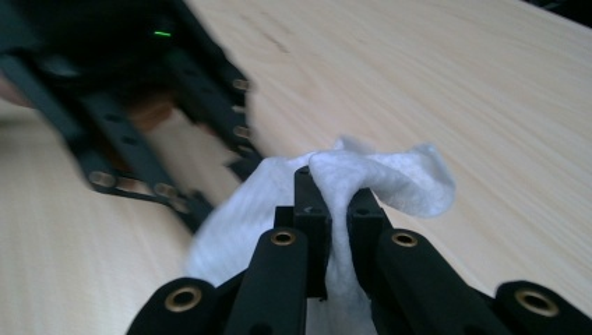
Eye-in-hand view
| pixel (18, 28) → pixel (398, 144) length (centimetres) | 21.8 |
| line length pixel (376, 177) to pixel (16, 211) (centimetres) | 22.2 |
| pixel (16, 211) distance from viewpoint (centimetres) | 18.8 |
| distance between pixel (520, 74) and pixel (97, 233) (centimetres) | 38.1 |
| pixel (376, 177) depth from viewpoint (centimetres) | 9.0 |
| farther of pixel (97, 233) and pixel (18, 28) | pixel (97, 233) |
| viewer distance to pixel (380, 77) (centimetres) | 28.5 |
| closer: pixel (398, 144) or pixel (520, 74) | pixel (398, 144) |
